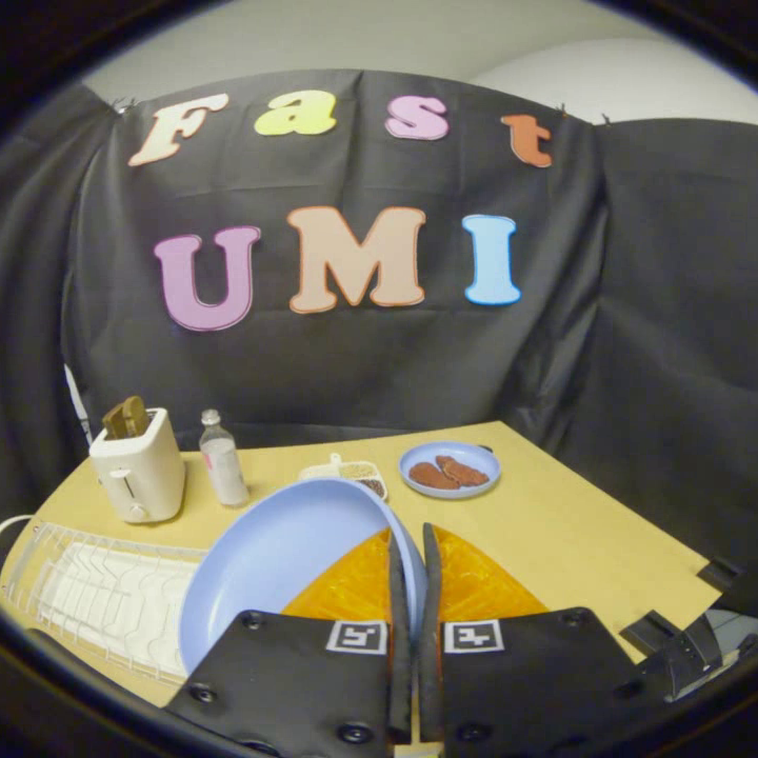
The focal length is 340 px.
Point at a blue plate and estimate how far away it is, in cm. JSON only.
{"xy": [469, 454], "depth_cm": 69.5}
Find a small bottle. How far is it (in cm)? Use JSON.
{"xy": [216, 440], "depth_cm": 45.7}
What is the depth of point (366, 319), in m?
0.828
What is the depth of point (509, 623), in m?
0.060
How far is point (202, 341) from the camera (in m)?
0.737
